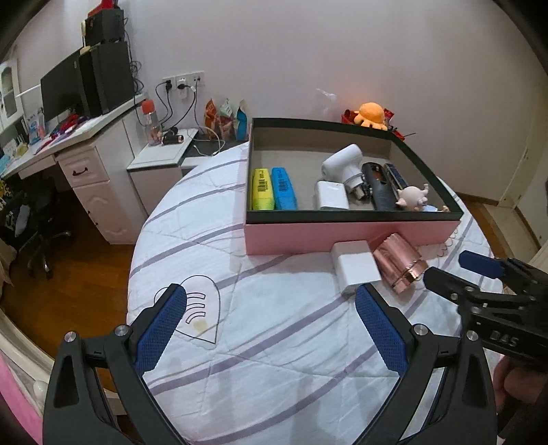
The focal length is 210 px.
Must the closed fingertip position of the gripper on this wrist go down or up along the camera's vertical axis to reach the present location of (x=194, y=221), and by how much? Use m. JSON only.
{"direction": "up", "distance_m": 0.039}

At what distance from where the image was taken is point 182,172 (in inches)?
35.96

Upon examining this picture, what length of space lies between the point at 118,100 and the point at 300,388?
3.990 feet

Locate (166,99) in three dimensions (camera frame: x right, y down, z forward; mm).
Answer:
(-581, -716, 937)

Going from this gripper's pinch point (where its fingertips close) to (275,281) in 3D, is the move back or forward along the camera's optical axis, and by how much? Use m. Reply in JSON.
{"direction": "forward", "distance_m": 0.065}

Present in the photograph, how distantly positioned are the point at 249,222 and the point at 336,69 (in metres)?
1.136

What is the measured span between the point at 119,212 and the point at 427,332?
45.69 inches

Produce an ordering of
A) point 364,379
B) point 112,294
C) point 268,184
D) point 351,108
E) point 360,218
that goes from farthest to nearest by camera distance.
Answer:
1. point 351,108
2. point 112,294
3. point 268,184
4. point 360,218
5. point 364,379

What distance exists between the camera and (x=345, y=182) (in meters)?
0.262

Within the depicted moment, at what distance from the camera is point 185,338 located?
150 mm

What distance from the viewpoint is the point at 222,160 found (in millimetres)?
338

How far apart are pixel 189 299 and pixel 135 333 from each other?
0.384 ft

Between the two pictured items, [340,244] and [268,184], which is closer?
[340,244]

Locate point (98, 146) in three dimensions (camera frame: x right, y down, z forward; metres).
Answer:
(-0.706, -0.328, 0.616)

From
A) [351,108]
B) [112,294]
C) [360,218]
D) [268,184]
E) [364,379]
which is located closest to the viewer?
[364,379]

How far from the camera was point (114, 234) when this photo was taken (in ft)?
3.255

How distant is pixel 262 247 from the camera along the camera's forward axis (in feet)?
0.680

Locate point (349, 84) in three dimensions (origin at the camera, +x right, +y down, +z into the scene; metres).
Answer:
(0.445, -0.780, 0.915)

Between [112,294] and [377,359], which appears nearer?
[377,359]

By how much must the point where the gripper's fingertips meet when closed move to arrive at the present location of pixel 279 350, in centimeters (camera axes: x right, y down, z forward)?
(0.9, 6.7, 2.0)

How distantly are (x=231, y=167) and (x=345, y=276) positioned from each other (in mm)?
235

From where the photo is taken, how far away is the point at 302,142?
36.2cm

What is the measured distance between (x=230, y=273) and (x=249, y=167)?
0.119 metres

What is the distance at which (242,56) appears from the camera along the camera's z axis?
2.690 feet

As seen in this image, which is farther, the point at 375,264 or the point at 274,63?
the point at 274,63

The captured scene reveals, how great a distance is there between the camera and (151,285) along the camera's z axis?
0.181m

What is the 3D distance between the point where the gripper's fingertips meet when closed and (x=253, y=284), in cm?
6.6
